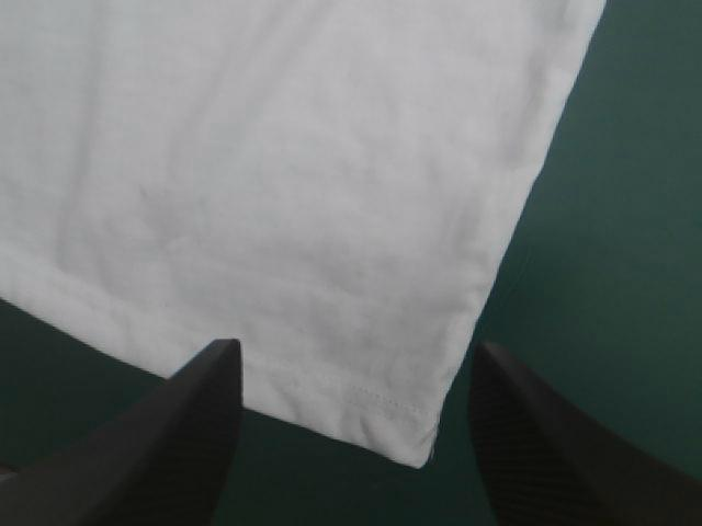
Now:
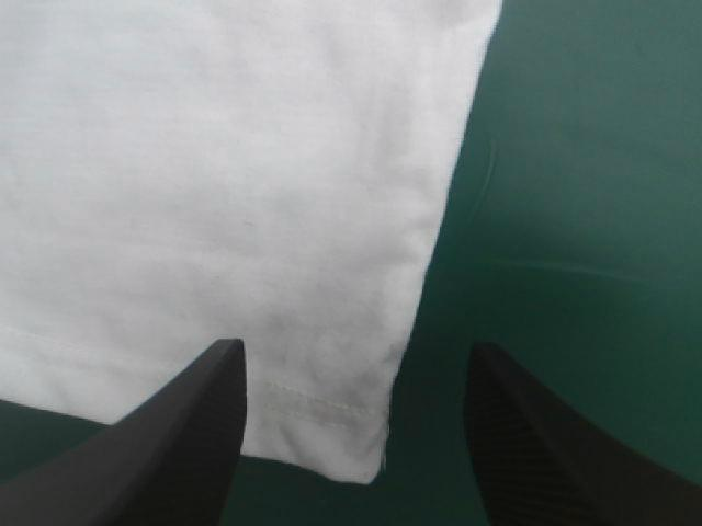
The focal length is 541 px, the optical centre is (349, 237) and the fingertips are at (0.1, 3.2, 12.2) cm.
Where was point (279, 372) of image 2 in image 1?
[363, 379]
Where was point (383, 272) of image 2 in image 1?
[448, 316]
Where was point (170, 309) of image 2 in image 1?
[293, 325]
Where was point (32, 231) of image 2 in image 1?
[208, 260]
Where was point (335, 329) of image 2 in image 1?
[408, 352]
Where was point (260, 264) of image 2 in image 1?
[362, 302]
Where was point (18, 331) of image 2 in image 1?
[179, 327]
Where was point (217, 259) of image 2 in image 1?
[333, 294]
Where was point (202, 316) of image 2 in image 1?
[315, 332]
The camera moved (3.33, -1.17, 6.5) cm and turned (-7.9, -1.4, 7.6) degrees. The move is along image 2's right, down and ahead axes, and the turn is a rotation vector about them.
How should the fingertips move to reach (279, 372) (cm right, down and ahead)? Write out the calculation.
Same point in image 1: (363, 379)
Lens distortion: small
Corrected for the turn = (363, 379) rotated by (7.9, 1.4, -7.6) degrees = (389, 298)
Disparity in x = 389 - 279 = 110 px
Pixels from centre = 389 - 349 = 40 px
Depth = (focal length * move right - pixels from centre * move ahead) / disparity = (541 * 3.33 - 40 * 6.5) / 110 = (1801.53 - 260) / 110 = 1541.53 / 110 = 14.0 cm
Right of the camera = (x - centre x) * depth / focal length = (279 - 349) * 14.0 / 541 = -1.8 cm
Down from the camera = (y - centre y) * depth / focal length = (372 - 237) * 14.0 / 541 = 3.5 cm
From the fingertips = (right, down, depth) - fingertips = (-1.8, 3.5, 14.0) - (0.1, 3.2, 12.2) = (-1.9, 0.3, 1.8) cm
Between the fingers? no
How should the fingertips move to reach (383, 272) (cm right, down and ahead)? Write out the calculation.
Same point in image 1: (448, 316)
Lens distortion: small
Corrected for the turn = (448, 316) rotated by (7.9, 1.4, -7.6) degrees = (465, 227)
Disparity in x = 465 - 383 = 82 px
Pixels from centre = 465 - 349 = 116 px
Depth = (focal length * move right - pixels from centre * move ahead) / disparity = (541 * 3.33 - 116 * 6.5) / 82 = (1801.53 - 754) / 82 = 1047.53 / 82 = 12.8 cm
Right of the camera = (x - centre x) * depth / focal length = (383 - 349) * 12.8 / 541 = 0.8 cm
Down from the camera = (y - centre y) * depth / focal length = (272 - 237) * 12.8 / 541 = 0.8 cm
From the fingertips = (right, down, depth) - fingertips = (0.8, 0.8, 12.8) - (0.1, 3.2, 12.2) = (0.7, -2.4, 0.6) cm
Between the fingers? no
